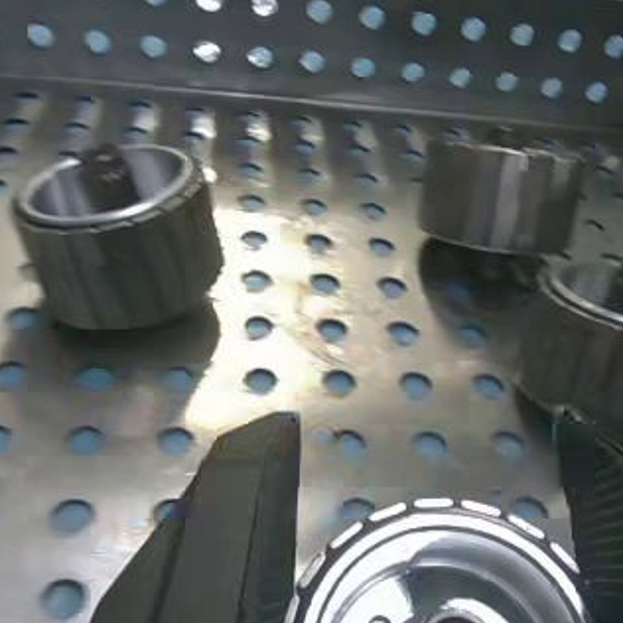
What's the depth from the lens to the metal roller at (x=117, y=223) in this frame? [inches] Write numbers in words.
Five inches
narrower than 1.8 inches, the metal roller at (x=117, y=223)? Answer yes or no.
Yes
